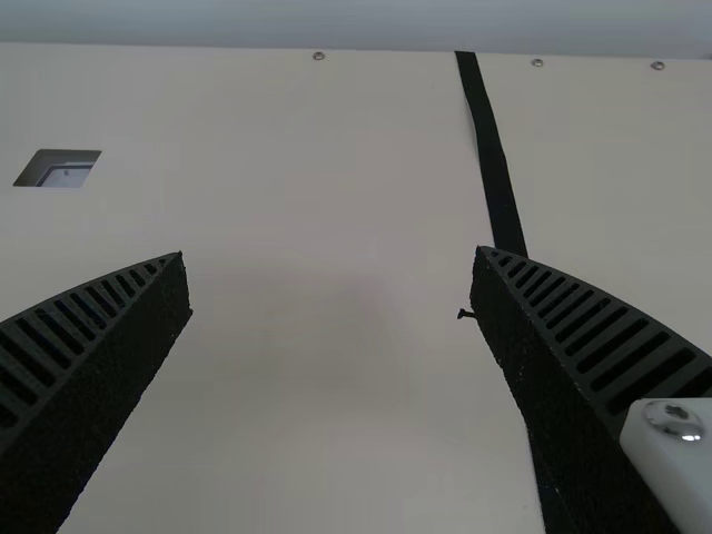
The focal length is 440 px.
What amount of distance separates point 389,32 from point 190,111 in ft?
0.879

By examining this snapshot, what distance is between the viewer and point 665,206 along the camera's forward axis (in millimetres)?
370

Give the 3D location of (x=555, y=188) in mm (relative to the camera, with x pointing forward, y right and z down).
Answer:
(380, 174, -68)

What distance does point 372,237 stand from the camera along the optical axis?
0.348 metres

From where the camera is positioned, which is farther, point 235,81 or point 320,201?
point 235,81

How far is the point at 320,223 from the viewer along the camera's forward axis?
0.357 meters

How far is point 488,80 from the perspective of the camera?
1.577 feet

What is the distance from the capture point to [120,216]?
362mm

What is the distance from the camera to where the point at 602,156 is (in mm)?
407

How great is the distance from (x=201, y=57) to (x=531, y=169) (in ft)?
1.296

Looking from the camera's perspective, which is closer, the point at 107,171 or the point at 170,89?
the point at 107,171

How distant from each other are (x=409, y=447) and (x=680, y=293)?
0.764ft

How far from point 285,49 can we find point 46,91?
26.7cm

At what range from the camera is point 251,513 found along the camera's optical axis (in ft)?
0.768

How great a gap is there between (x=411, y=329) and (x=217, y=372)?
0.428ft

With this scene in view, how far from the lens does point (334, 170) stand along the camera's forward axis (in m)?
0.394

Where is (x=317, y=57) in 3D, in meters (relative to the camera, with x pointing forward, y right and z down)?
(0.512, -0.046, -0.246)

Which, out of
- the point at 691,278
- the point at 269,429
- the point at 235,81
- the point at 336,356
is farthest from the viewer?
the point at 235,81

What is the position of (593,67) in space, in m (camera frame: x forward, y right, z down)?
(0.499, 0.273, -0.230)

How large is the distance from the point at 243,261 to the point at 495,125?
282mm

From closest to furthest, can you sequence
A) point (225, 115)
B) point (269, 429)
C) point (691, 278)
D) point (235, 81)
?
point (269, 429)
point (691, 278)
point (225, 115)
point (235, 81)

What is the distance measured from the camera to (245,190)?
14.92 inches

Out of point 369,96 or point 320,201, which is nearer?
point 320,201
